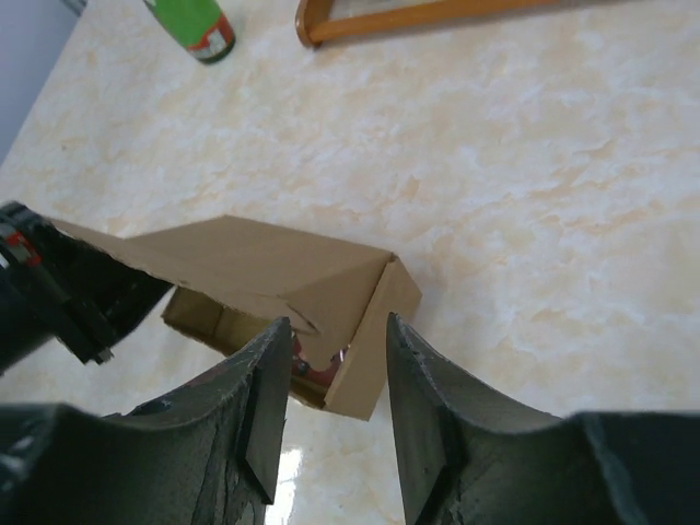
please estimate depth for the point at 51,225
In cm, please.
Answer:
24.2
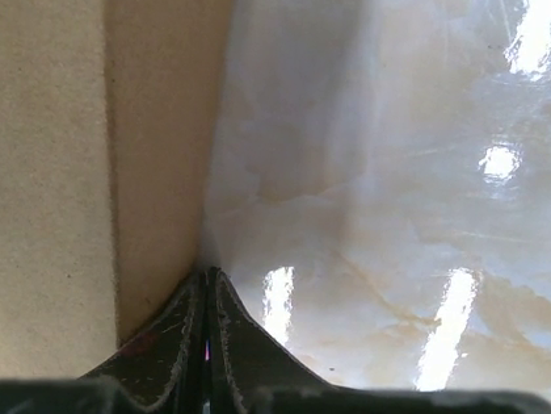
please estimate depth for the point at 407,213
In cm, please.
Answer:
12.7
